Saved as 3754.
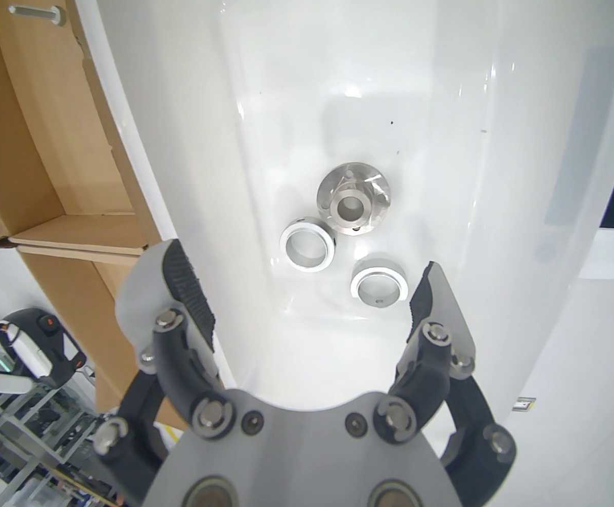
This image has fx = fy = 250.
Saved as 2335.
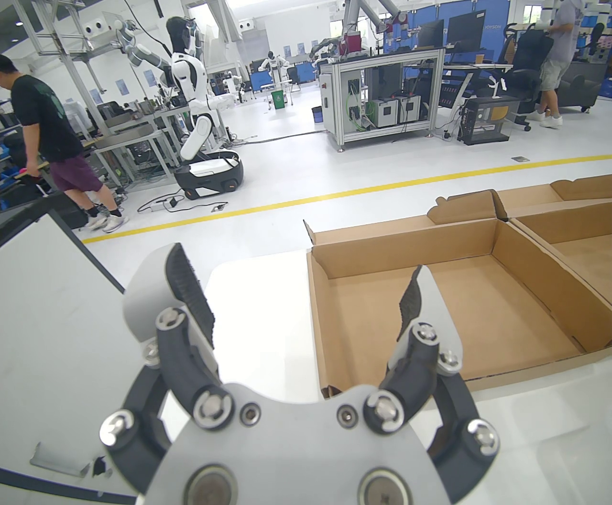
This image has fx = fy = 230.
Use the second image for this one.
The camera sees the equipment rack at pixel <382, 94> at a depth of 280 cm.
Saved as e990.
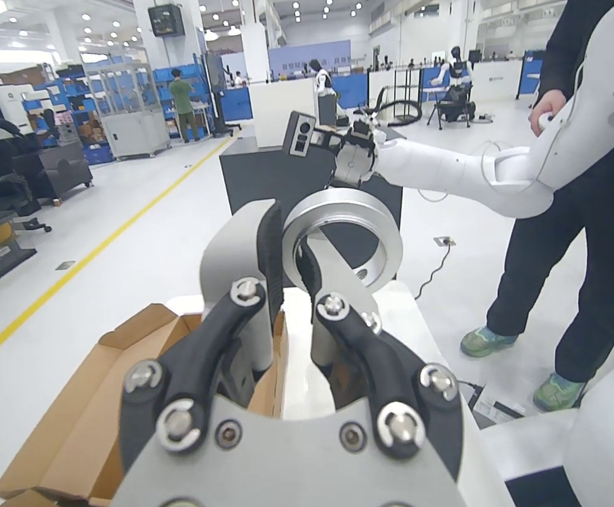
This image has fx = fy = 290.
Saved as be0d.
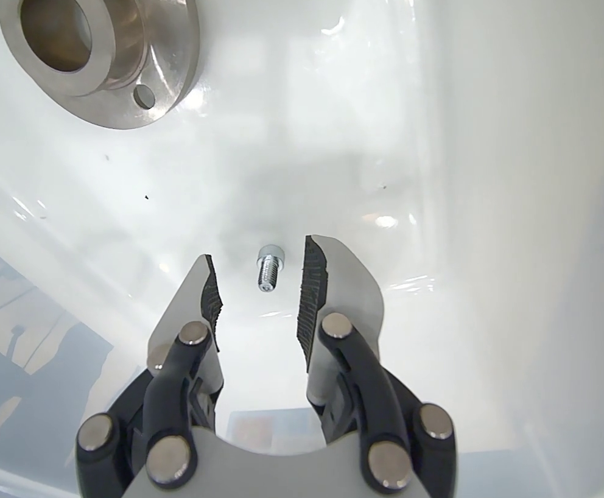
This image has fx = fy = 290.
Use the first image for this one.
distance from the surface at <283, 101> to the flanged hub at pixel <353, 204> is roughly 9 cm
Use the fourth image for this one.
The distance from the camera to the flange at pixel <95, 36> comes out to 6 cm.
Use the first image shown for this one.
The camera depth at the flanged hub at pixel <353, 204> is 17 cm.
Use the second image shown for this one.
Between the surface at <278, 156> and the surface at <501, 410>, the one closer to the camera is the surface at <501, 410>.
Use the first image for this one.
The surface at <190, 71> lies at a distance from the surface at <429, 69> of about 17 cm.
